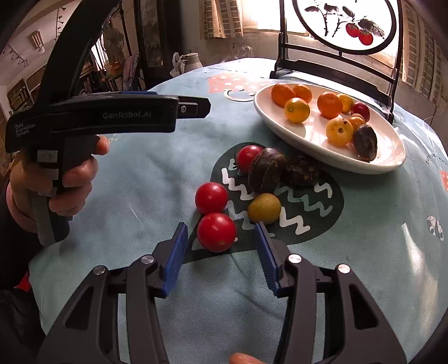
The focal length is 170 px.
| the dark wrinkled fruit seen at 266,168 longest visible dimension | 4cm. |
